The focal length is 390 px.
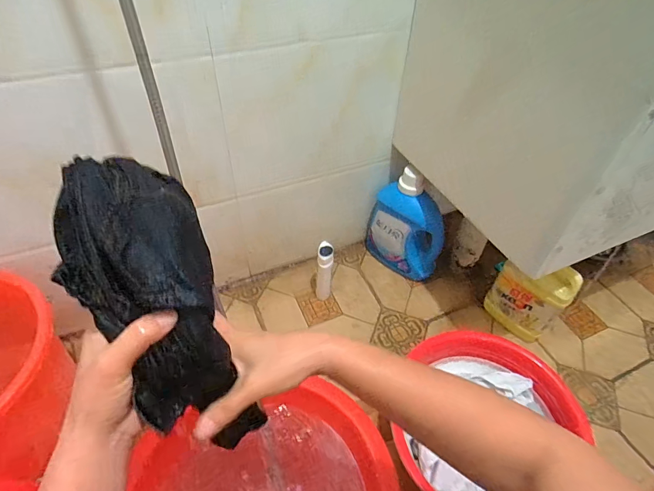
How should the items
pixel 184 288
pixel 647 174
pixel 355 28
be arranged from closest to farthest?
1. pixel 184 288
2. pixel 647 174
3. pixel 355 28

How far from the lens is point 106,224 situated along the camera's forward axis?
28.2 cm

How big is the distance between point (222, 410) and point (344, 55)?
641 millimetres

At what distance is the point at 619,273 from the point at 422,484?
80.2 cm

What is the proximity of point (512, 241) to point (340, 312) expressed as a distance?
0.462 m

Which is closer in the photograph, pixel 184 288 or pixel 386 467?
pixel 184 288

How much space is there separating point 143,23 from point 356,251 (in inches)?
28.42

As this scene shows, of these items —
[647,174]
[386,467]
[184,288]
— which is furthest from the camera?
[386,467]

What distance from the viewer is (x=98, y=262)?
286 millimetres

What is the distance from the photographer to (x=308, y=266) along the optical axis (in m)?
1.055

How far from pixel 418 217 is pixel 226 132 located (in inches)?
18.63

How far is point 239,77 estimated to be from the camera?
66.9 cm

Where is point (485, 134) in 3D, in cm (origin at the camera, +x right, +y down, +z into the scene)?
(26.6, -18.6, 64.7)

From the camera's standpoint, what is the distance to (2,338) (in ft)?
2.140

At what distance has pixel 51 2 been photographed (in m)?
0.495

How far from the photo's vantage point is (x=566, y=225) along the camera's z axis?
21.86 inches

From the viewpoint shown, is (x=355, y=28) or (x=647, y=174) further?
(x=355, y=28)

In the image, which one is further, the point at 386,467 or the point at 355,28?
the point at 355,28

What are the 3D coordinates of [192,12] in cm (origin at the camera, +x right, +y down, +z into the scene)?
(-19.6, -34.1, 56.6)

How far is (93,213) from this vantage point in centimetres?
28.0

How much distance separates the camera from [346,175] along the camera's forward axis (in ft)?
3.021

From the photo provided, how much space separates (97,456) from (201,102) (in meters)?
0.549

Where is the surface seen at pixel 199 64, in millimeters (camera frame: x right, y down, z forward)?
(-204, -290, 620)
